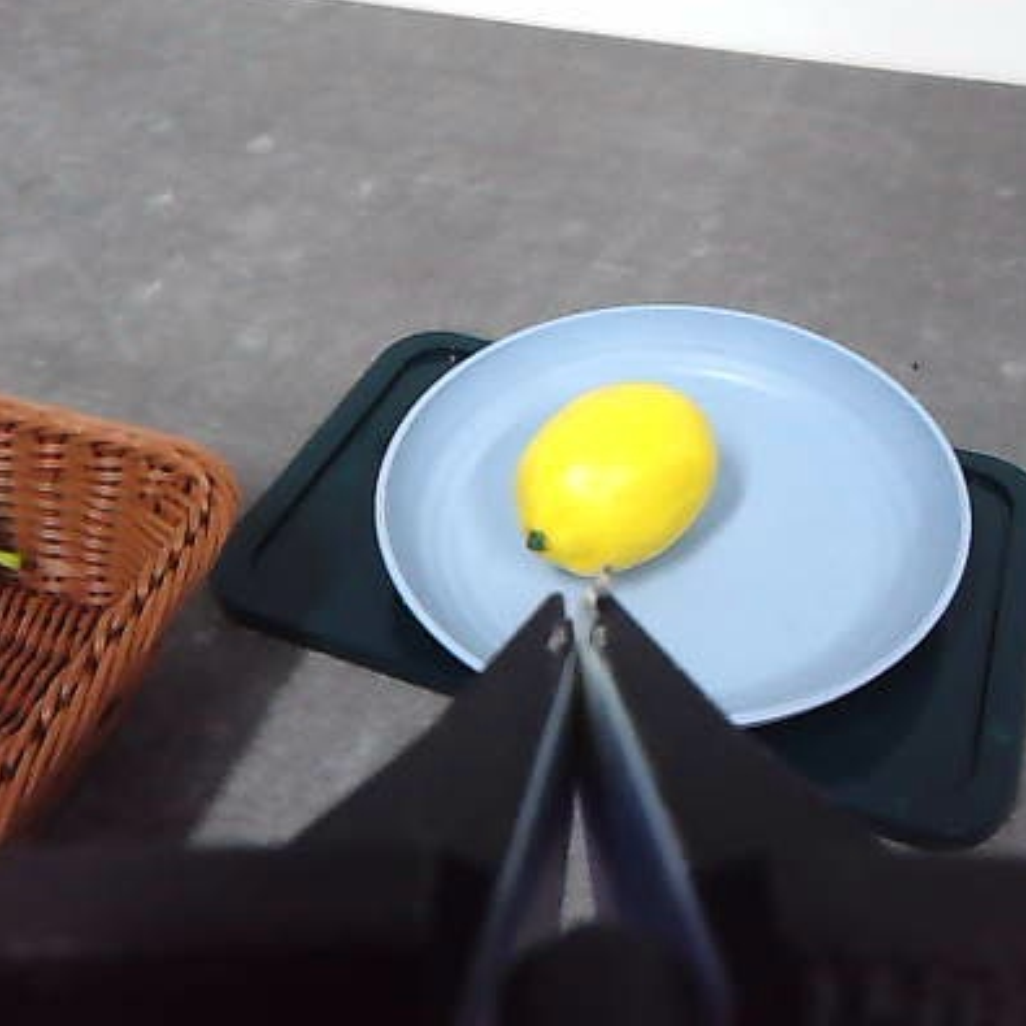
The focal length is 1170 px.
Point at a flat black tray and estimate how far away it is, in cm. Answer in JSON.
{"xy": [975, 718], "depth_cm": 35.1}
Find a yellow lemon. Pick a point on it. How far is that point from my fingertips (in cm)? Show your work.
Where the fingertips would meet: at (588, 680), depth ≈ 12.3 cm
Yellow lemon: at (616, 476), depth ≈ 36.2 cm
Forward = object depth − fingertip depth = 36.2 − 12.3 = 23.9 cm
Right of the fingertips ≈ 1.1 cm
Down from the fingertips ≈ -0.6 cm
Straight-line distance = √(forward² + right² + down²) = √(23.9² + 1.1² + (-0.6)²) = 23.9 cm
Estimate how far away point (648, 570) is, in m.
0.392
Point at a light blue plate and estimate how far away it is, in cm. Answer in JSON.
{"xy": [845, 533], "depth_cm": 40.0}
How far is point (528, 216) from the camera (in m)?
0.584
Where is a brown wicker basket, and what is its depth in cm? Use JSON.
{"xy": [42, 588], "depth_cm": 38.8}
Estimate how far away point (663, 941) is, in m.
0.083
